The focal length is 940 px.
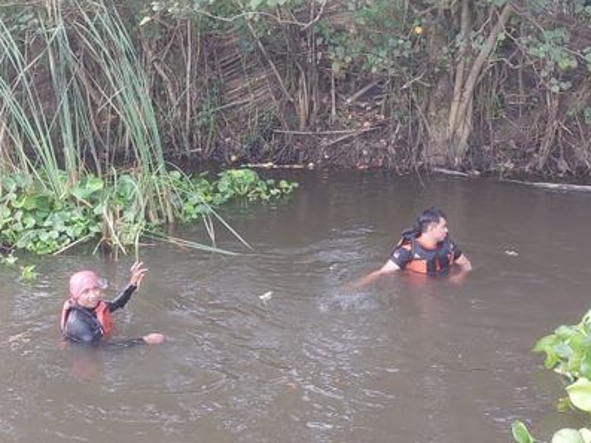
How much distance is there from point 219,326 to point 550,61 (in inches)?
197

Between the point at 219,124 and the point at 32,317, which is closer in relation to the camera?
the point at 32,317

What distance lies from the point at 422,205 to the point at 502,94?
198 cm

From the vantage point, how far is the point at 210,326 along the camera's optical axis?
584 centimetres

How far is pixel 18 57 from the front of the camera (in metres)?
7.73

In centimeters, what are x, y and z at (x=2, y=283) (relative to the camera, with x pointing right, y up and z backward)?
(-212, -45, -662)

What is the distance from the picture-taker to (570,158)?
33.5ft

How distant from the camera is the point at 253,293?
649 cm

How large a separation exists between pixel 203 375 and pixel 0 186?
331 cm

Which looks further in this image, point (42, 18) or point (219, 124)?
point (219, 124)

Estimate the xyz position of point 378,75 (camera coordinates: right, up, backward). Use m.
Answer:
(0.91, 1.61, -10.48)

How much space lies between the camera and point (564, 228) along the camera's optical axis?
26.9 feet

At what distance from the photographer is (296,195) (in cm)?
953

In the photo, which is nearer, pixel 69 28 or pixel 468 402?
pixel 468 402

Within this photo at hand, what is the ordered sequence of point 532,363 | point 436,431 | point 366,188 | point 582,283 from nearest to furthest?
point 436,431 → point 532,363 → point 582,283 → point 366,188

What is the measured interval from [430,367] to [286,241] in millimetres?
2901

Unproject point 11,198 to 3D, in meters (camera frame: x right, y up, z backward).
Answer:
(-2.30, 0.19, -7.45)

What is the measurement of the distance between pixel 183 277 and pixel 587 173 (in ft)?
17.0

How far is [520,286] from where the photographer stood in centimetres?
664

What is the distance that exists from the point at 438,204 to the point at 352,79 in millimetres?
2443

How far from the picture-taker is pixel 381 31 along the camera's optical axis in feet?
32.8

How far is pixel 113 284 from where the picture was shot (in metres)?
6.72

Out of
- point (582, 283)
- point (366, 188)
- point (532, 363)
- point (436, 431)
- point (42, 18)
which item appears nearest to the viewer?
point (436, 431)
